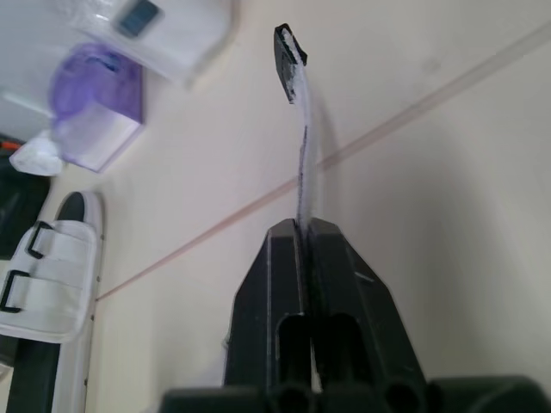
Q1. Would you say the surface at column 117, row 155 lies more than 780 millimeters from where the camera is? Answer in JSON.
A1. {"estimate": false}

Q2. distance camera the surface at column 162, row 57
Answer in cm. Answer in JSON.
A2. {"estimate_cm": 27}

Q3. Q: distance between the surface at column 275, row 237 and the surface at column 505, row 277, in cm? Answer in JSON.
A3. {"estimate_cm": 7}

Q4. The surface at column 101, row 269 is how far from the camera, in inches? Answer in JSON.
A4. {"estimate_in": 12}

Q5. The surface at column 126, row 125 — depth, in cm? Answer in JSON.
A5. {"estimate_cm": 32}

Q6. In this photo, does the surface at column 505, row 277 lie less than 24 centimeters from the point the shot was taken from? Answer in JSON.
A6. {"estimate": true}

